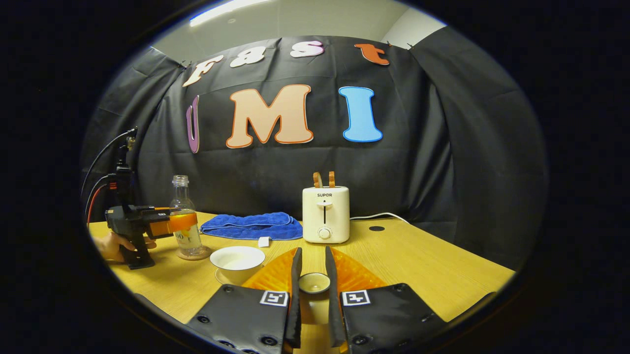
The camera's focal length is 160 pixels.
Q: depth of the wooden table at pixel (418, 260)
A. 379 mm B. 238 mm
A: B. 238 mm
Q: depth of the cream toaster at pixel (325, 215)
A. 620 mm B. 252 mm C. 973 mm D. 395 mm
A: D. 395 mm
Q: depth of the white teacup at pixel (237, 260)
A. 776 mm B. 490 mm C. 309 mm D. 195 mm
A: D. 195 mm
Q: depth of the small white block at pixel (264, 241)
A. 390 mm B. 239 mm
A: A. 390 mm
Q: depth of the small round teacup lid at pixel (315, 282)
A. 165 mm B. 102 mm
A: B. 102 mm
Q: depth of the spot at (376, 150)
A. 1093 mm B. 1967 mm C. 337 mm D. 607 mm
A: D. 607 mm
